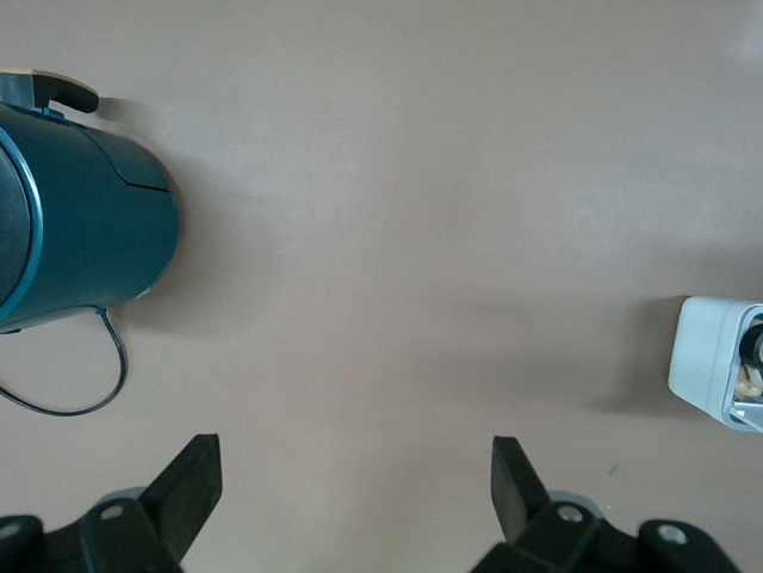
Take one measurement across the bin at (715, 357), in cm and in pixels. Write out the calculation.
Actual size ≈ 14.8 cm
Edge pixels: (715, 299), (715, 419)
Apparent size = 419 − 299 = 120 px
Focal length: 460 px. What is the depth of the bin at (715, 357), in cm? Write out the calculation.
Depth = focal length × actual size / apparent size = 460 × 14.8 / 120 = 56.7 cm
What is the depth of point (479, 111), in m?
0.61
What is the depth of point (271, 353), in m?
0.64
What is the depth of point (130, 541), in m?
0.10
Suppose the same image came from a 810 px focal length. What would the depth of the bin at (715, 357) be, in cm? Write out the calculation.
Depth = focal length × actual size / apparent size = 810 × 14.8 / 120 = 99.9 cm
